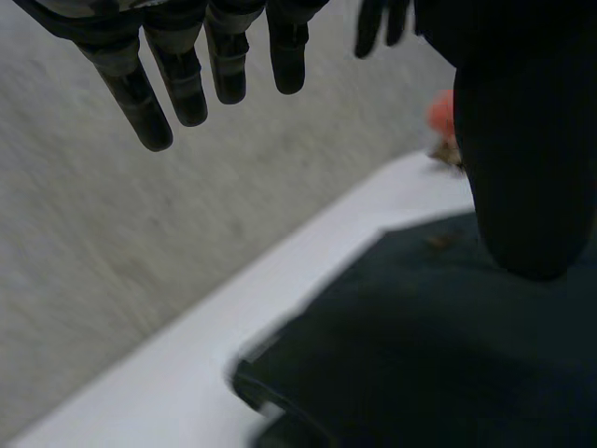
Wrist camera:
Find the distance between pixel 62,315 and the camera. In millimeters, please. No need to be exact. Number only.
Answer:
506
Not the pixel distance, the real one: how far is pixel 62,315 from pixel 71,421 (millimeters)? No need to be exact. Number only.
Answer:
143
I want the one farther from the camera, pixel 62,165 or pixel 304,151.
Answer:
pixel 304,151
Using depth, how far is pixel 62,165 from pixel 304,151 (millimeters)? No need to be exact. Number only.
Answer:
423
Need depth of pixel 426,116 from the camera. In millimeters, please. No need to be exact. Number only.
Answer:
974
